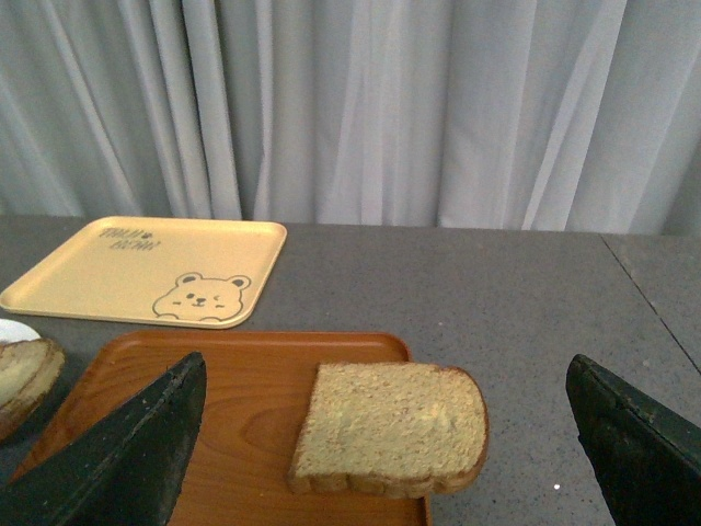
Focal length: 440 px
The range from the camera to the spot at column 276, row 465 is 343 mm.
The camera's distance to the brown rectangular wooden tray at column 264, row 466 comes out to 342 mm.
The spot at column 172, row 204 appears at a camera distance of 680 mm.
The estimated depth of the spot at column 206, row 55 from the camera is 541 mm.
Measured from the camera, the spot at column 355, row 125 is 574 mm away.
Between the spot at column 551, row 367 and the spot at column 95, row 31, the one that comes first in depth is the spot at column 551, row 367.
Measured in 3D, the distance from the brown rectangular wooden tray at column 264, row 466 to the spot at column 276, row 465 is 9 mm.
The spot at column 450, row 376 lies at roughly 372 mm from the camera.
